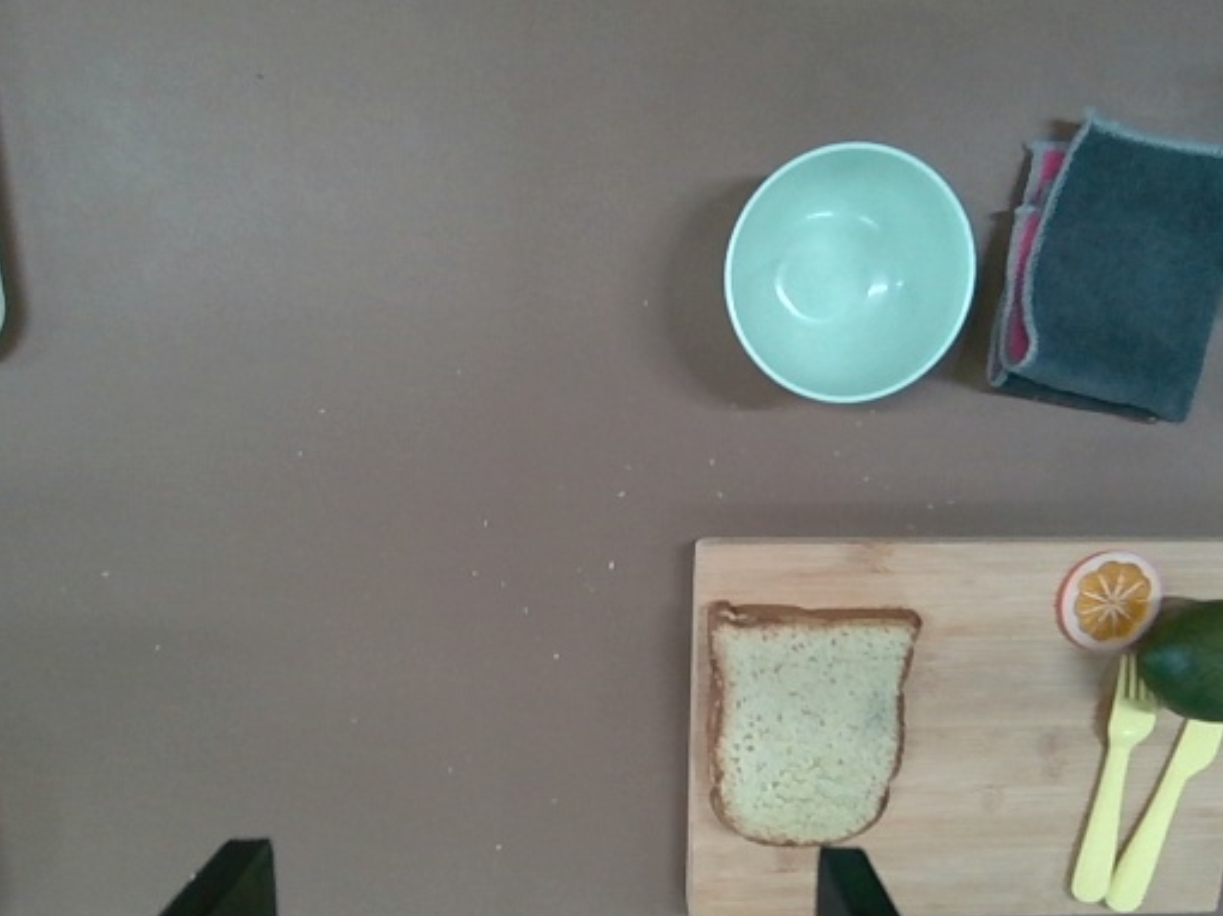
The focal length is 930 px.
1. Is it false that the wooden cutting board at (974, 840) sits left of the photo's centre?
yes
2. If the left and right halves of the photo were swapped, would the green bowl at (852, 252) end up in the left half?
yes
